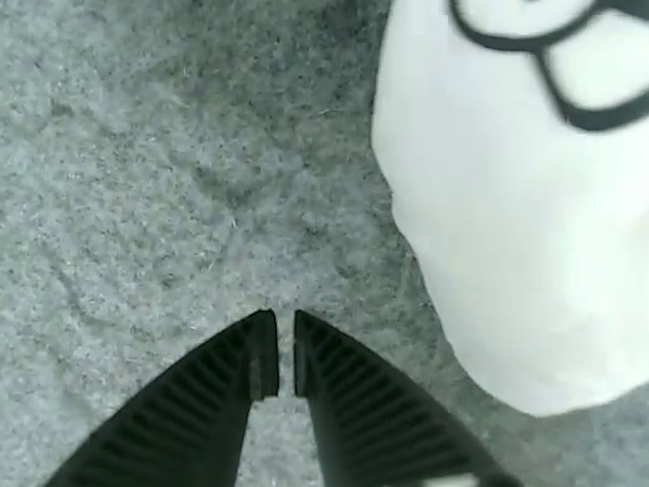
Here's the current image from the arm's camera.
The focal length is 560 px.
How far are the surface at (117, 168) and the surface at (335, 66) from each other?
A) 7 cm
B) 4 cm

A

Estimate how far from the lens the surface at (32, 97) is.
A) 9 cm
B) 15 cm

B

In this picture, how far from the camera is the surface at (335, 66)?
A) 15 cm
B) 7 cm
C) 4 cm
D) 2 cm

A

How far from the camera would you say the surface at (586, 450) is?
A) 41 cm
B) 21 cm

B

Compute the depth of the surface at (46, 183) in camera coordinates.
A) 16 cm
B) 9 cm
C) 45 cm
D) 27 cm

A

